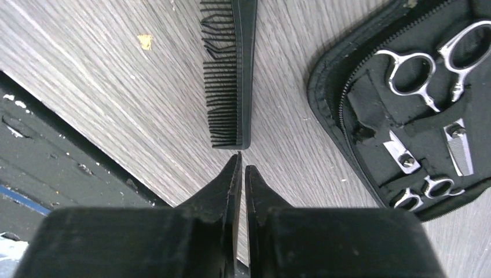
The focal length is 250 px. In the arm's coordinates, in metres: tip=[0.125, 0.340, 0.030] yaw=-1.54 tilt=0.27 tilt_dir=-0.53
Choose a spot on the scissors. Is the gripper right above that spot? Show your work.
Scissors: pixel (462, 70)
Spot straight below the gripper: (238, 151)
Offset right in the image ≈ 0.122 m
Offset up in the image ≈ 0.053 m
Image right, in the arm's axes = (cos(yaw), sin(yaw)) = (cos(-1.54), sin(-1.54)) = (0.031, -1.000)
Image up, in the arm's axes = (-sin(yaw), cos(yaw)) = (1.000, 0.031)
Move = offset right × image right + offset up × image up = 0.122 × (0.031, -1.000) + 0.053 × (1.000, 0.031) = (0.057, -0.120) m
New position = tip + move = (0.125, 0.340) + (0.057, -0.120) = (0.182, 0.220) m
Length of the move = √(0.057² + (-0.120)²) = 0.133 m
Lined up (within 0.02 m)? 0.133 ≥ 0.02, so no
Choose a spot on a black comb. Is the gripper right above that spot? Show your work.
Black comb: pixel (229, 21)
Spot straight below the gripper: (238, 151)
Offset right in the image ≈ -0.004 m
Offset up in the image ≈ 0.078 m
Image right, in the arm's axes = (cos(yaw), sin(yaw)) = (cos(-1.54), sin(-1.54)) = (0.031, -1.000)
Image up, in the arm's axes = (-sin(yaw), cos(yaw)) = (1.000, 0.031)
Move = offset right × image right + offset up × image up = -0.004 × (0.031, -1.000) + 0.078 × (1.000, 0.031) = (0.078, 0.006) m
New position = tip + move = (0.125, 0.340) + (0.078, 0.006) = (0.203, 0.346) m
Length of the move = √(0.078² + 0.006²) = 0.078 m
Lined up (within 0.02 m)? 0.078 ≥ 0.02, so no
